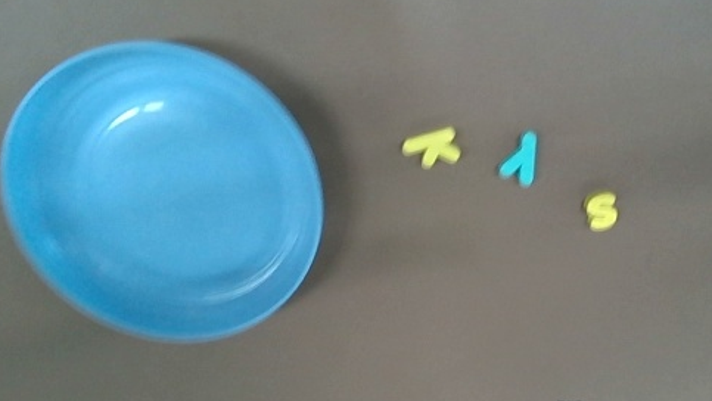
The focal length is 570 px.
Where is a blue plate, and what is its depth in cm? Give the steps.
Location: (161, 179)
Opposite edges: (35, 85), (288, 295)
Apparent span = √((288 - 35)² + (295 - 85)²) = 329 px
Real span ≈ 19.6 cm
Distance from the camera = focal length · real span / apparent span = 570 · 19.6 / 329 = 34.0 cm
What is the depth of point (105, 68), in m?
0.341
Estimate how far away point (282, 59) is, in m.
0.355
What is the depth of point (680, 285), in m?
0.416
